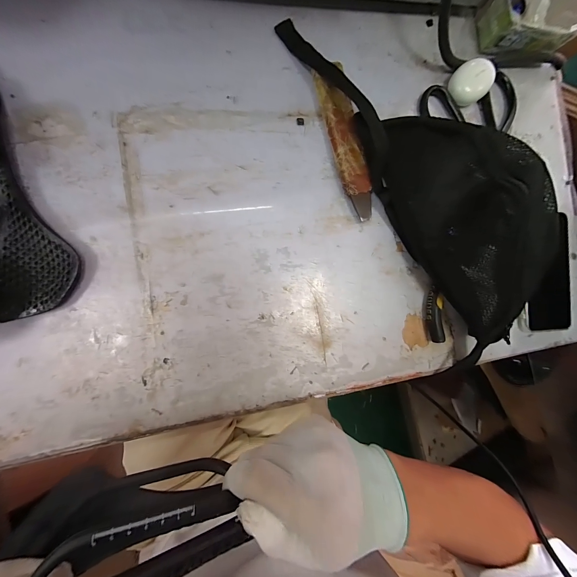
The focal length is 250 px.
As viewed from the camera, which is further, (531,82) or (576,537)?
(576,537)

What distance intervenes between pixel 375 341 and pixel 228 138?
0.293 m

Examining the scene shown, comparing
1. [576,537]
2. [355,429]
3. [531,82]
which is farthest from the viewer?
[355,429]

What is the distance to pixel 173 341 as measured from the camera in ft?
0.861

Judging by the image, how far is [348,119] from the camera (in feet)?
0.945

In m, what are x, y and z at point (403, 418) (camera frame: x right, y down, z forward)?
(0.476, 0.540, 1.025)

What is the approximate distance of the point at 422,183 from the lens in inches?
10.88

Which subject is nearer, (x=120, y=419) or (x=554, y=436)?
(x=120, y=419)

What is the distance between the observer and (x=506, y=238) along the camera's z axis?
253mm

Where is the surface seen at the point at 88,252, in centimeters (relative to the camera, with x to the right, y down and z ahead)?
(-20.4, -3.7, 25.1)

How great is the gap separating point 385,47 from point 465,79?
11.0cm

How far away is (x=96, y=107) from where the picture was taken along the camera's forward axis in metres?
0.257

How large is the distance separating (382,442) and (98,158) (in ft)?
4.093

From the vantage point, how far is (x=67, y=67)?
0.836 ft

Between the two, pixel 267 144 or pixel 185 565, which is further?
pixel 267 144

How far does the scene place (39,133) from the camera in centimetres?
24.7

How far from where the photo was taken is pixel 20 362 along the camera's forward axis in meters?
0.239

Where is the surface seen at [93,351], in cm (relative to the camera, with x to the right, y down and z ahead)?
(-19.6, 6.3, 24.8)

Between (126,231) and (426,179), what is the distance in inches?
12.92

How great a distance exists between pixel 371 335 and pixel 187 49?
0.388 metres

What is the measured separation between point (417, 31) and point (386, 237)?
281 millimetres

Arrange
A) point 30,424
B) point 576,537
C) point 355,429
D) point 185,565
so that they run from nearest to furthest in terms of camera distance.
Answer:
point 185,565 < point 30,424 < point 576,537 < point 355,429

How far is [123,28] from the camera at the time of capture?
0.266 metres
